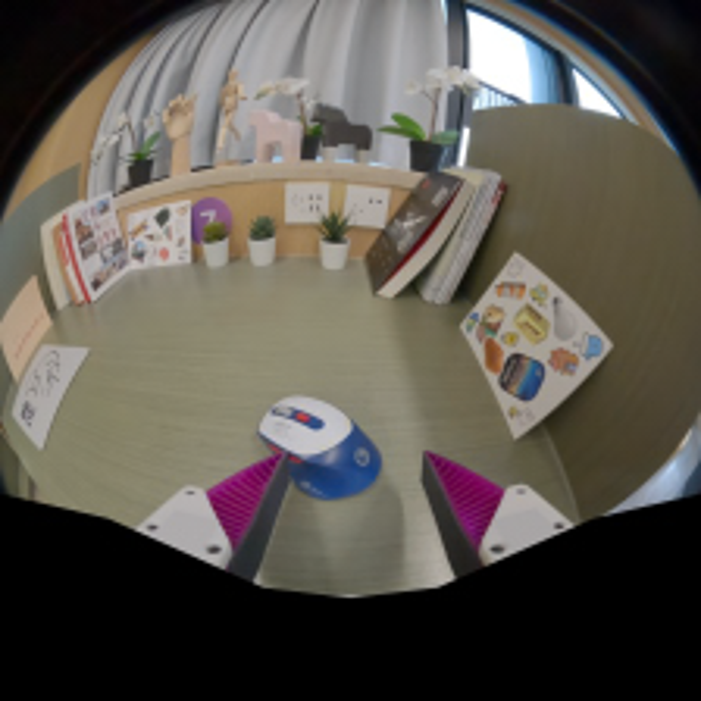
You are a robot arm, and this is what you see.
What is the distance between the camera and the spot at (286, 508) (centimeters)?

18 cm, roughly.

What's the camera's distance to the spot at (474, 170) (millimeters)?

Depth: 348 mm.

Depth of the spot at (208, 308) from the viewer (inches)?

Its depth is about 15 in.

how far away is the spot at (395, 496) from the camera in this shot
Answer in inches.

The camera is 8 in from the spot at (395, 496).

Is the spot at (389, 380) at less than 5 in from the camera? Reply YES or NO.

NO

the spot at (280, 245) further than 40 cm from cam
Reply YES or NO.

YES

